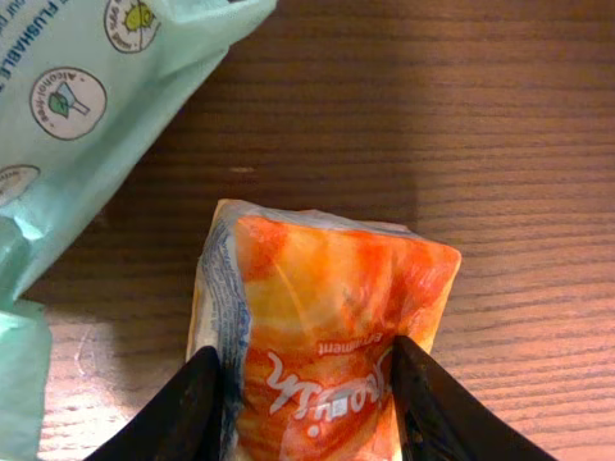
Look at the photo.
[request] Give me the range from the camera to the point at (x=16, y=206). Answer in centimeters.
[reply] About 7.0 centimeters
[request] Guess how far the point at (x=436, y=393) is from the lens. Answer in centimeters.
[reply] About 7.0 centimeters
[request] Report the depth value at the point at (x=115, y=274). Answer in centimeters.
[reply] About 9.6 centimeters
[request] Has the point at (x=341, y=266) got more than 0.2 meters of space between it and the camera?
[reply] No
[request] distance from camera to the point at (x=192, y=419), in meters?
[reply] About 0.071 meters
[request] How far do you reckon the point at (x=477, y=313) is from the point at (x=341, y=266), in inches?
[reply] About 2.2 inches
